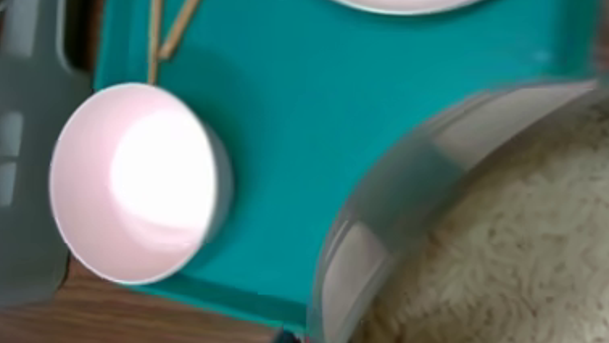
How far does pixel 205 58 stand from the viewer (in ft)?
1.14

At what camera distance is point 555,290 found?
0.13 m

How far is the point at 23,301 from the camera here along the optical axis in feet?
1.22

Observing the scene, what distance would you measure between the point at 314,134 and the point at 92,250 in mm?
155

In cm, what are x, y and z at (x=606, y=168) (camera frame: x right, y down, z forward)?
(7.3, -0.1, 12.5)

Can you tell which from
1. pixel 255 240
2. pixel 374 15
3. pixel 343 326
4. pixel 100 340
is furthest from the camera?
pixel 100 340

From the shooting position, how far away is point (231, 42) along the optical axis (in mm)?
342

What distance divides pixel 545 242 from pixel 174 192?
260 mm

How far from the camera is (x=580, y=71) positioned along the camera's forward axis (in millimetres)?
267

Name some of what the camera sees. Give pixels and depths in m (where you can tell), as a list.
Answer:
- small round white bowl (136, 184): 0.351 m
- smooth teal rectangular plastic tray (326, 94): 0.321 m
- round grey metal bowl (393, 211)

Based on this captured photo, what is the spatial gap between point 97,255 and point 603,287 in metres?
0.28

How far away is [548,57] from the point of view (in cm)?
28.2

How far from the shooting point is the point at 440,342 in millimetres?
124

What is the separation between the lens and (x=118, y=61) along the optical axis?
365mm

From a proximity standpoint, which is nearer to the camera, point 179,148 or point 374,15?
point 374,15

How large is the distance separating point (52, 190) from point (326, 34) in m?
0.20

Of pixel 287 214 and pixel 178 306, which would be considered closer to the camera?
pixel 287 214

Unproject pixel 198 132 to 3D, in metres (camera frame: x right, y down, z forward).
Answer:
(-0.060, -0.022, 0.296)
